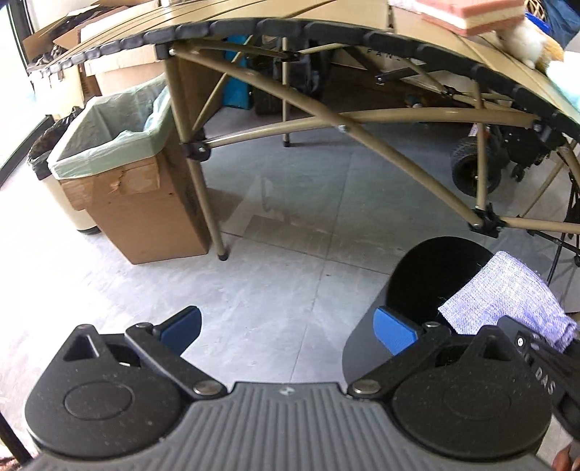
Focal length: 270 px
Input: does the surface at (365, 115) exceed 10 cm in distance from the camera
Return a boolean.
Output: True
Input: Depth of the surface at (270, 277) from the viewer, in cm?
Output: 57.2 cm.
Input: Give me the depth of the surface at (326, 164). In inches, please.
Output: 29.9 in.
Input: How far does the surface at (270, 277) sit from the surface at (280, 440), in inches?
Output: 21.0 in.
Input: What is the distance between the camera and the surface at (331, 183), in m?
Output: 0.720 m.
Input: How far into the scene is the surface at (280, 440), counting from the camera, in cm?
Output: 4.3 cm.
